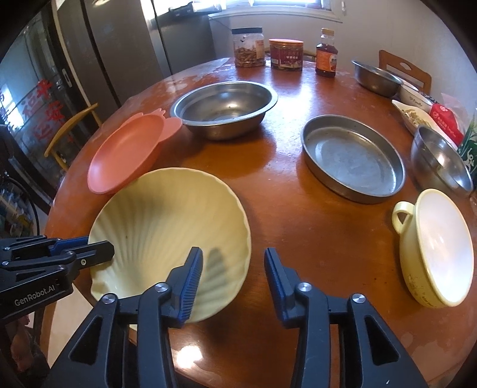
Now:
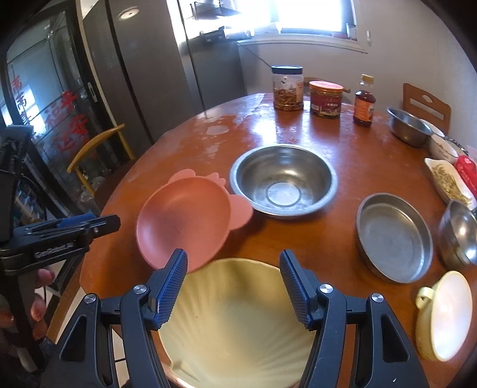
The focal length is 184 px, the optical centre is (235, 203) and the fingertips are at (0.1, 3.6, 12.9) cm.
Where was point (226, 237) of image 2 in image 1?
[153, 148]
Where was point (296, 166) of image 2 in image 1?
[240, 99]
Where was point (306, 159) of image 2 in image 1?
[247, 91]
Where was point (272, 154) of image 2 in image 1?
[215, 91]
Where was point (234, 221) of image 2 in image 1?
[164, 134]
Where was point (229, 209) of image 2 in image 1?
[162, 128]
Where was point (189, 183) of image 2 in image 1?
[138, 122]
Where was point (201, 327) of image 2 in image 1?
[132, 248]
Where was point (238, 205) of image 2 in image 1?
[170, 123]
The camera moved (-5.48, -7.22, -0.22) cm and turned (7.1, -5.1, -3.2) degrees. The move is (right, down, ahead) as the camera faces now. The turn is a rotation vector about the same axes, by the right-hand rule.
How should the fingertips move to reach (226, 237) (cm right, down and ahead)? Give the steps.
In image 1: (153, 148)
Lens distortion: too large to triangulate
Depth by eye ~ 18.2 cm
Right of the camera = (x - centre x) * depth / focal length = (226 - 235) * 18.2 / 184 = -0.9 cm
Down from the camera = (y - centre y) * depth / focal length = (237 - 203) * 18.2 / 184 = 3.4 cm
Offset = (right, down, depth) - fingertips = (-0.9, 3.4, 18.2) - (0.1, 3.6, 12.9) = (-1.0, -0.2, 5.3) cm
Between the fingers? no
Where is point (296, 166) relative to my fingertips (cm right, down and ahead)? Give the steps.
In image 1: (240, 99)
Lens distortion: too large to triangulate
Depth by eye ~ 27.8 cm
Right of the camera ~ 9.8 cm
Down from the camera ~ -6.0 cm
Offset = (right, down, depth) - fingertips = (9.8, -6.0, 27.8) - (0.1, 3.6, 12.9) = (9.7, -9.6, 14.9) cm
Between the fingers? no
